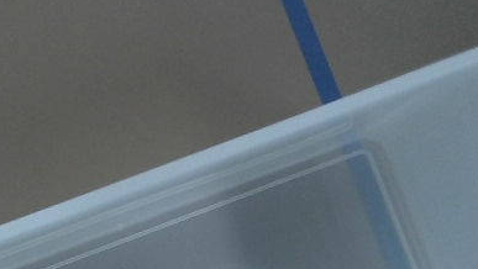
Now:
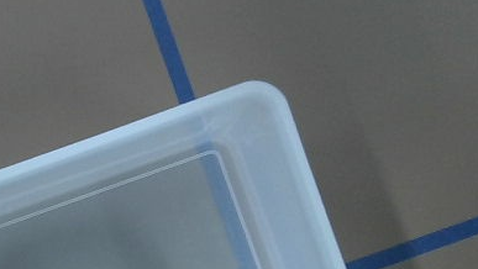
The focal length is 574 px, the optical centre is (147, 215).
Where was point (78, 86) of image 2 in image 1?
[196, 77]
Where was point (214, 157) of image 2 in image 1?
[364, 158]
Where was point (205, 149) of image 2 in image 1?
[353, 149]
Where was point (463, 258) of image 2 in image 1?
out of view
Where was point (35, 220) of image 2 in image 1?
[148, 238]
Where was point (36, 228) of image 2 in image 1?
[150, 249]
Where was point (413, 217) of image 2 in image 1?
out of view
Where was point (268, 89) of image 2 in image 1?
out of view
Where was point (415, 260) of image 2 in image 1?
out of view
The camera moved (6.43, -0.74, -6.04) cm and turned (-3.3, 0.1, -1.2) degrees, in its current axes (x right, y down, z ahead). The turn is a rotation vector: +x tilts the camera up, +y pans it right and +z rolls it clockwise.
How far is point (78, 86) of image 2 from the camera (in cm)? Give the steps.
Match in image 1: (196, 77)
Lens distortion: small
With the camera's turn undone = (196, 77) rotated by (3.3, -0.1, 1.2) degrees = (199, 43)
Disparity in x = 199 - 78 = 121 px
Pixels from centre = 199 - 147 = 52 px
Depth = (focal length × move right - pixels from centre × move ahead) / disparity = (574 × 6.43 - 52 × (-6.04)) / 121 = (3690.82 - (-314.08)) / 121 = 4004.9 / 121 = 33.1 cm
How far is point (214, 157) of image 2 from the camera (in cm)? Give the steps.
Match in image 1: (364, 158)
Lens distortion: small
With the camera's turn undone = (364, 158) rotated by (3.3, -0.1, 1.2) degrees = (366, 129)
Disparity in x = 366 - 214 = 152 px
Pixels from centre = 366 - 147 = 219 px
Depth = (focal length × move right - pixels from centre × move ahead) / disparity = (574 × 6.43 - 219 × (-6.04)) / 152 = (3690.82 - (-1322.76)) / 152 = 5013.58 / 152 = 33.0 cm
